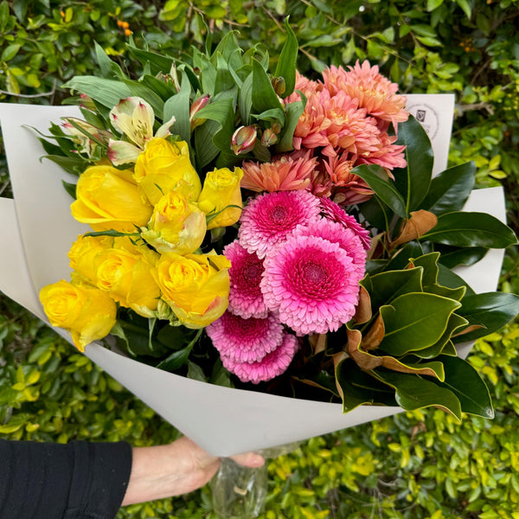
<question>How big is the peach chrysanthemum @ [368, 91] along its longest side (millimeters)?</question>
<answer>about 94 millimeters</answer>
<question>From where the camera stands, is the pink chrysanthemum @ [310, 285] or the green leaf @ [415, 165] closer?</question>
<answer>the pink chrysanthemum</answer>
<question>The peach chrysanthemum @ [368, 91] is how far from the camera (millimeters)?</question>
<answer>about 690 millimeters</answer>
<question>Is the yellow rose @ [109, 201] small enough across to fit a 84 millimeters opening? Return a boolean.</question>
<answer>true</answer>
